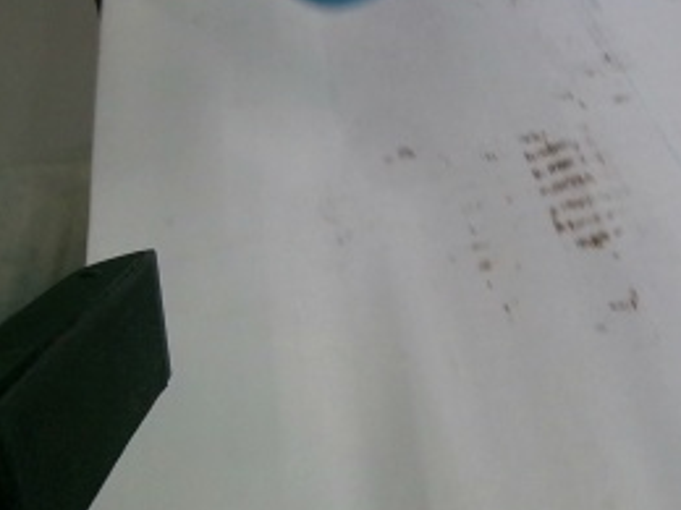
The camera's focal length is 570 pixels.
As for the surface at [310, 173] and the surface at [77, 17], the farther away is the surface at [77, 17].
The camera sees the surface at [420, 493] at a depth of 220 millimeters.
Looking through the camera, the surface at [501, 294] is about 255 millimeters away.
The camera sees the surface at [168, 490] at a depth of 230 millimeters.
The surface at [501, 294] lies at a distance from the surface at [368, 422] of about 83 millimeters.
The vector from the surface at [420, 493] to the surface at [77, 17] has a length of 1496 millimeters.
